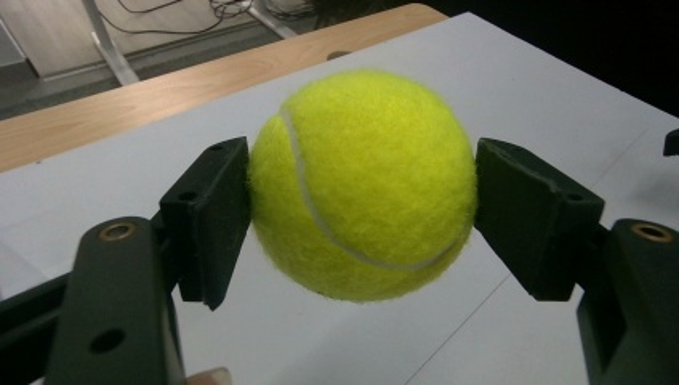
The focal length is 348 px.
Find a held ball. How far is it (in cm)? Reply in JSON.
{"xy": [364, 185], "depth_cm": 8.8}
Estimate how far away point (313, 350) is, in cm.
20.5
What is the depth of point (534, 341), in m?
0.224
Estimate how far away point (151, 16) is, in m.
1.743
